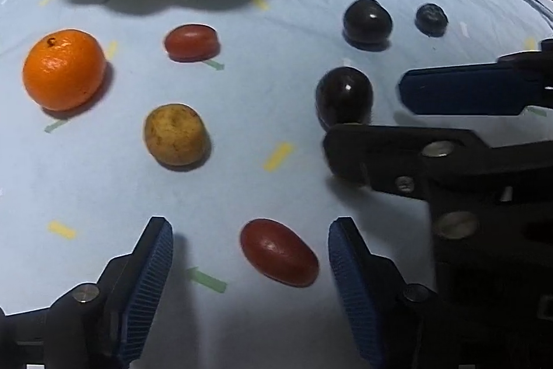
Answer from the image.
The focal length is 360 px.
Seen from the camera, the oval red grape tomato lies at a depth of 11.6cm.
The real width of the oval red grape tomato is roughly 1.8cm.
